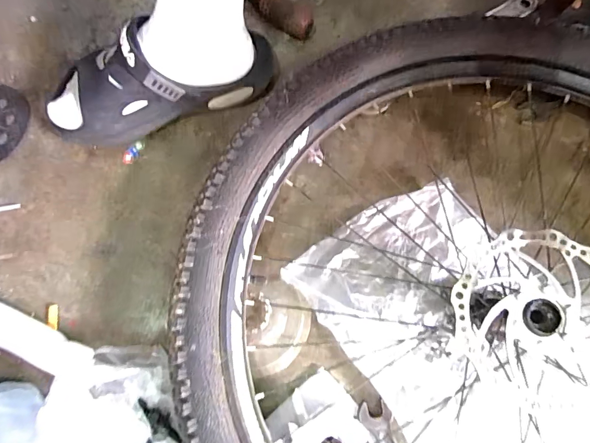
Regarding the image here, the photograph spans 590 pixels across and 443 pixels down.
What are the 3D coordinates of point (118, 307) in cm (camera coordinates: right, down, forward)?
(-20.4, 9.9, 41.0)

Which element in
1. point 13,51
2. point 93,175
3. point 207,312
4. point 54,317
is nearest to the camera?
point 207,312

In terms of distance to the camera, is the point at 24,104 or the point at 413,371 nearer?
the point at 413,371

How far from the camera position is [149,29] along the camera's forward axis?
0.37 m

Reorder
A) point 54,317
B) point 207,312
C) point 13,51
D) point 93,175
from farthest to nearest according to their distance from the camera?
point 13,51 → point 93,175 → point 54,317 → point 207,312

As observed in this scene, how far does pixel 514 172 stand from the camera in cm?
46.0

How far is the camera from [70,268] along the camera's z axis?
0.41 m

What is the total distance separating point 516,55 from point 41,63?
596 mm

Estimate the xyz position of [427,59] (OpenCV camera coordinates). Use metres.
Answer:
(0.147, -0.182, 0.423)

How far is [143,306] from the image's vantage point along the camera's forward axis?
412 millimetres

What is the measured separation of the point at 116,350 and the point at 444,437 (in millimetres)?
351

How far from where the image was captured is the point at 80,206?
431 mm

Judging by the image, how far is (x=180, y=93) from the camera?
403 mm

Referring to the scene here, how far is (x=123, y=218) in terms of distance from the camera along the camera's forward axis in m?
0.43

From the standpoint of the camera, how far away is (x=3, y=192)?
43.1 centimetres

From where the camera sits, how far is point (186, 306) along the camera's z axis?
13.49 inches

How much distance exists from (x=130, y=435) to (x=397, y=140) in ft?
1.48

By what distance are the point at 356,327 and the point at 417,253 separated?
0.11 meters

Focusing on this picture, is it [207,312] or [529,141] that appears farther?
[529,141]

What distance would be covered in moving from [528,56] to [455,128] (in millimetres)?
102

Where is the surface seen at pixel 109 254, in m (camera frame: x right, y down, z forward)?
(-0.220, 0.038, 0.421)

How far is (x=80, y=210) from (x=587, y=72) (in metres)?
0.60
